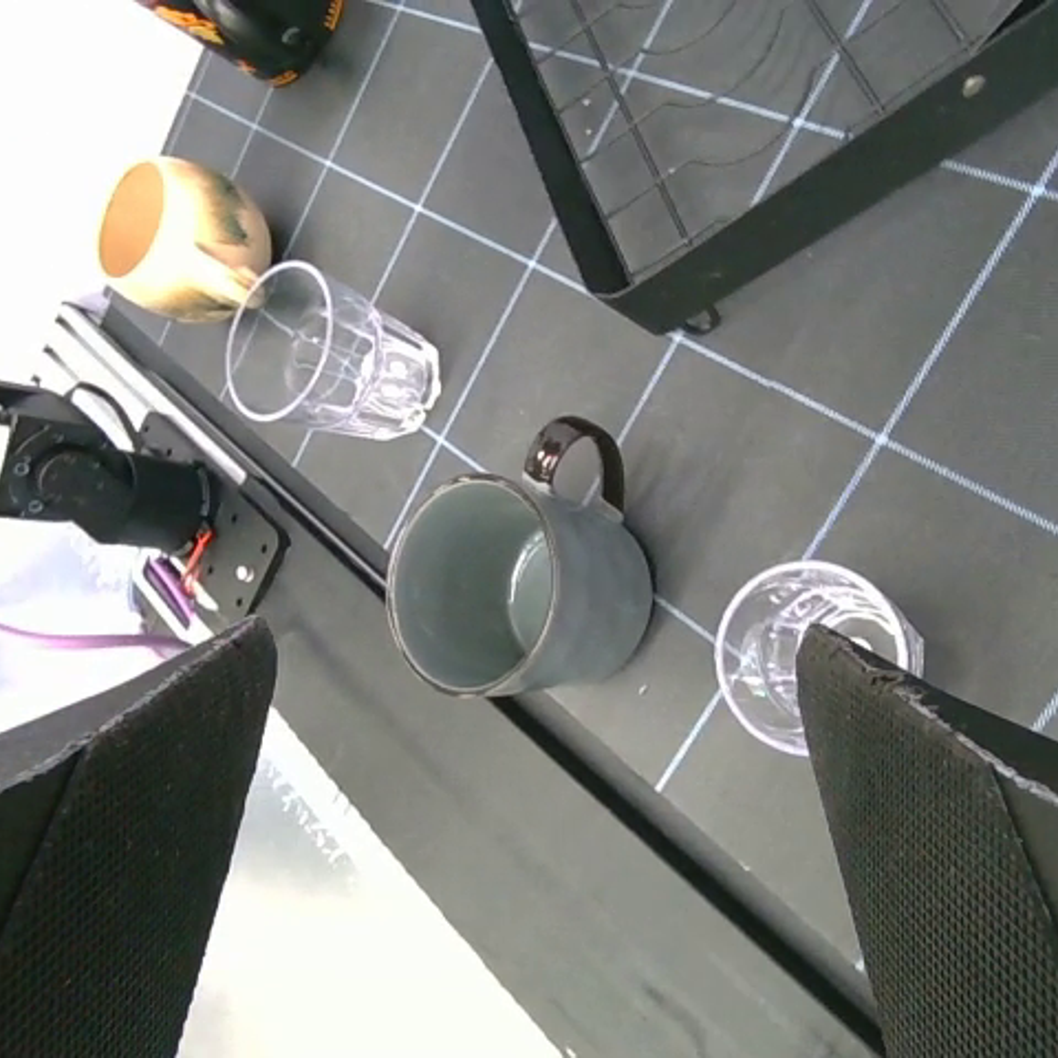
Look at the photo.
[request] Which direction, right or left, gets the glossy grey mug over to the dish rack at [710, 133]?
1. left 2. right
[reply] 2. right
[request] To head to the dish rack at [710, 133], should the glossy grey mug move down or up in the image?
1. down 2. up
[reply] 2. up
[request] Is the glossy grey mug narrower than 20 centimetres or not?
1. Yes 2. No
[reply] 1. Yes
